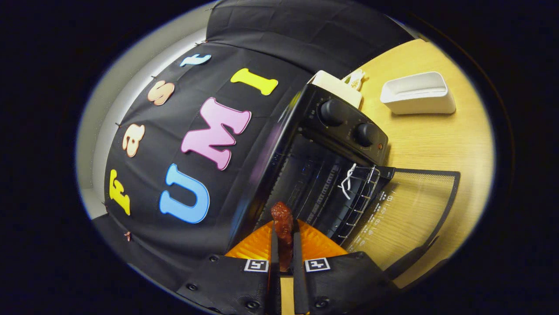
Query: Looking at this photo, what's the depth of the spot at pixel column 382, row 171 (inches)? A rough figure will do.
Result: Approximately 7 inches.
Query: Looking at this photo, what's the depth of the spot at pixel column 369, row 106 (inches)? A rough figure will do.
Result: Approximately 13 inches.
Query: Looking at this photo, what's the depth of the spot at pixel column 265, row 137 (inches)? A rough figure will do.
Result: Approximately 29 inches.
Query: Looking at this photo, what's the depth of the spot at pixel column 261, row 178 (inches)? A rough figure will do.
Result: Approximately 6 inches.
Query: Looking at this photo, what's the depth of the spot at pixel column 377, row 112 (inches)? A rough figure will do.
Result: Approximately 11 inches.
Query: Looking at this photo, what's the depth of the spot at pixel column 254, row 210 (inches)? A rough figure will do.
Result: Approximately 6 inches.
Query: what depth is the spot at pixel column 317, row 112 at
Give it in inches. A rough figure will do.
Result: The depth is 6 inches.
Query: For the log: distance between the spot at pixel column 317, row 112 and the spot at pixel column 382, row 171 (inches)? A rough figure will do.
Result: It comes to 5 inches.
